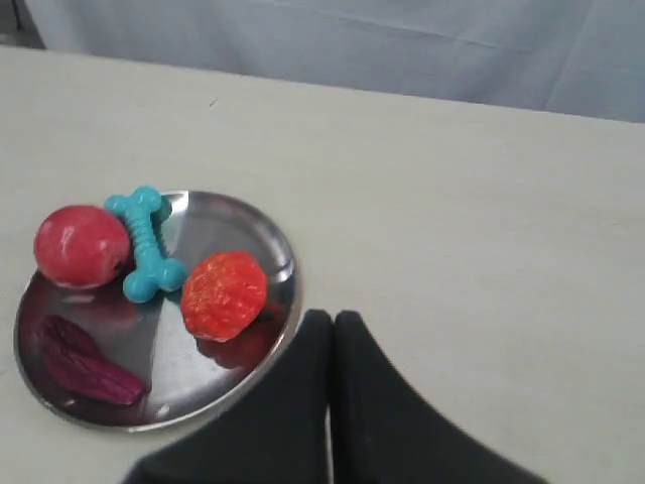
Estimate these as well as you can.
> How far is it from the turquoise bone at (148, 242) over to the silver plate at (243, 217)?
9.8 centimetres
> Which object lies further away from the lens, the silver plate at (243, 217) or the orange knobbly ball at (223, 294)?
The silver plate
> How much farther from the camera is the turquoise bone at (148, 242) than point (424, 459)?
43.8 centimetres
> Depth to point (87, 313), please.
47.9 centimetres
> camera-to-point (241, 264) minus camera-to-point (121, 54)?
-74.5 centimetres
